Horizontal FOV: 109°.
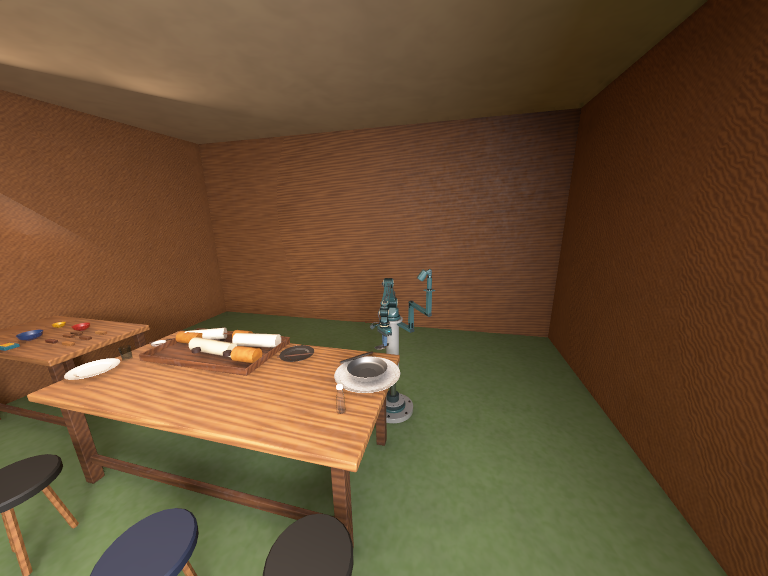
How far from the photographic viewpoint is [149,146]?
3.95 meters

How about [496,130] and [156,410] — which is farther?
[496,130]

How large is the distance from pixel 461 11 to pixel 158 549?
315.9cm

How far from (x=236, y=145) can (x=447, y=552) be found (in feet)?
18.30

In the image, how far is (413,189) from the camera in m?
4.04

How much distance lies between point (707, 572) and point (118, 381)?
138.59 inches

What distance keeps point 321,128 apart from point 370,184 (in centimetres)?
102.4

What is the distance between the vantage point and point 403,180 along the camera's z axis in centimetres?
404.2

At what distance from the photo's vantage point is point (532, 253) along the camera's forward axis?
3.87 m

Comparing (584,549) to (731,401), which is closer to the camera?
(731,401)

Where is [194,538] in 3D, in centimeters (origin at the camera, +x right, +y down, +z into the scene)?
(-78.9, 104.3, 115.2)

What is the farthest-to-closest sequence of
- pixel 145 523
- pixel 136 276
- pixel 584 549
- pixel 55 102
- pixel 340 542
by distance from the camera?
1. pixel 136 276
2. pixel 55 102
3. pixel 584 549
4. pixel 145 523
5. pixel 340 542

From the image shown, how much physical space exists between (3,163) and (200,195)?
2.19 meters

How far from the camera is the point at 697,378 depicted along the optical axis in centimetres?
161.1

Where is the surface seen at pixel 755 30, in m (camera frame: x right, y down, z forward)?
(1.858, -1.288, 1.384)

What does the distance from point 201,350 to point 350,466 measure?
5.259 ft

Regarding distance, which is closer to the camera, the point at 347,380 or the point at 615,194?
the point at 347,380

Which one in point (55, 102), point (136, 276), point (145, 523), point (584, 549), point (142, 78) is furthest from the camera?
point (136, 276)

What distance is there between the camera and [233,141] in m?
4.53

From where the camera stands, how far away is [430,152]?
3.86 metres

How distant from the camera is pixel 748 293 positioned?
1.36 meters

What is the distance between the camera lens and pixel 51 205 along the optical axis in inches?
119.06

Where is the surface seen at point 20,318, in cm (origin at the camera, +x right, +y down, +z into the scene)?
(-373.7, 31.4, 284.5)
